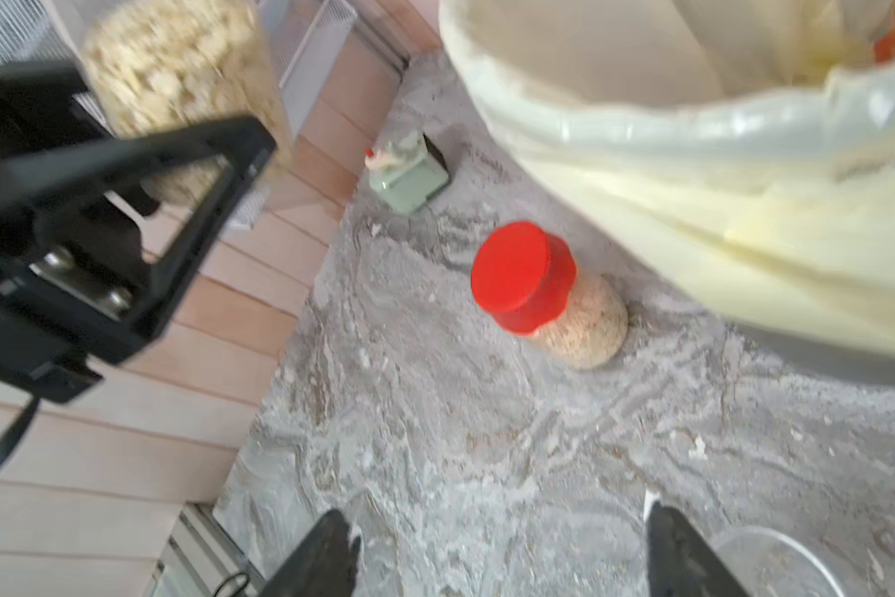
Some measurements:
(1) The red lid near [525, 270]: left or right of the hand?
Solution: Right, I think.
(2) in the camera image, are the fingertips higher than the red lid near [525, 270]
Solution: No.
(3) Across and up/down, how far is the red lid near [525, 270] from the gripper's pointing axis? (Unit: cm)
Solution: Move the gripper 1.1cm to the right and 6.8cm down.
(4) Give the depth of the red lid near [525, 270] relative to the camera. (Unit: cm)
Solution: 32.8cm, roughly.
